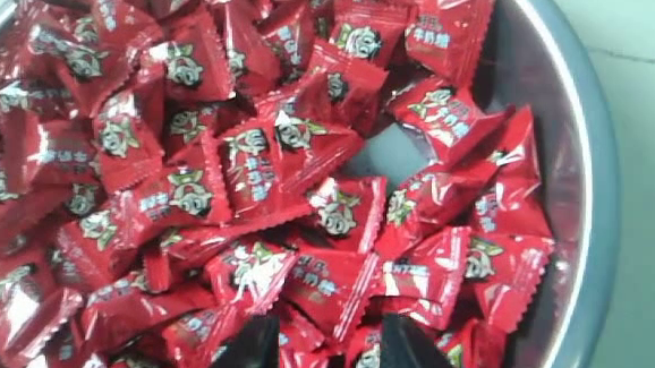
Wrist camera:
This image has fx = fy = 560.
Where in the image do you see any candies, and how far from the camera (in cm)?
column 256, row 173, 17.7 cm

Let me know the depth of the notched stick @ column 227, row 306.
Not in the image

